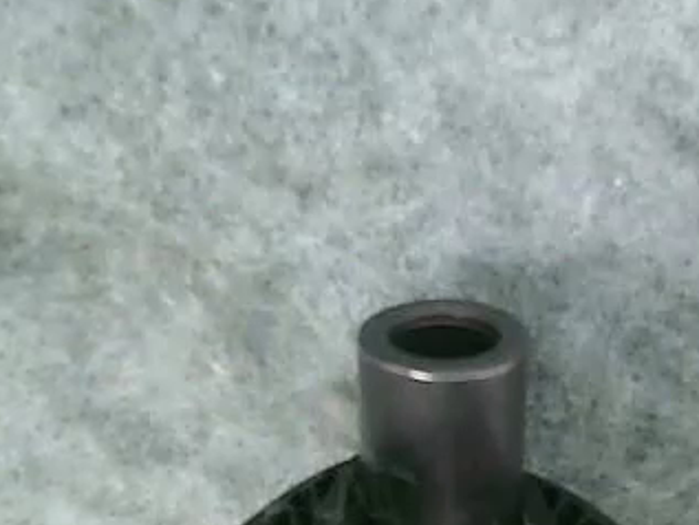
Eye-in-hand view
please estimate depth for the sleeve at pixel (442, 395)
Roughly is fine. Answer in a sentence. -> The z-distance from the camera to the sleeve at pixel (442, 395) is 10 cm.
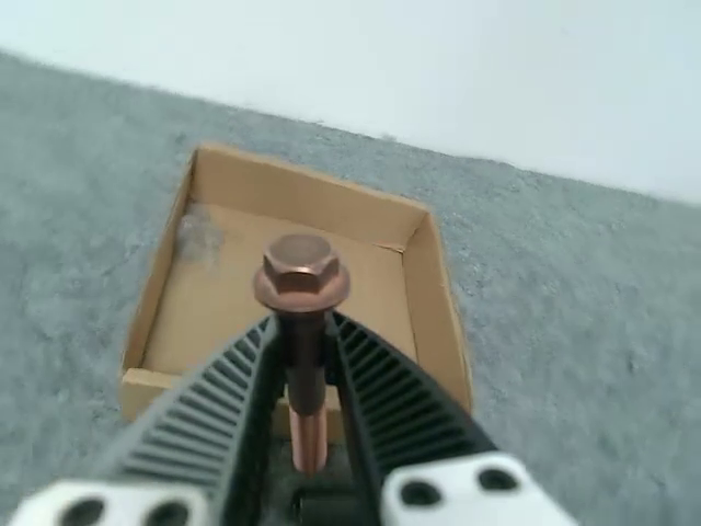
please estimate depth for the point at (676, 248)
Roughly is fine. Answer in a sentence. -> The z-distance from the camera to the point at (676, 248) is 45 cm.
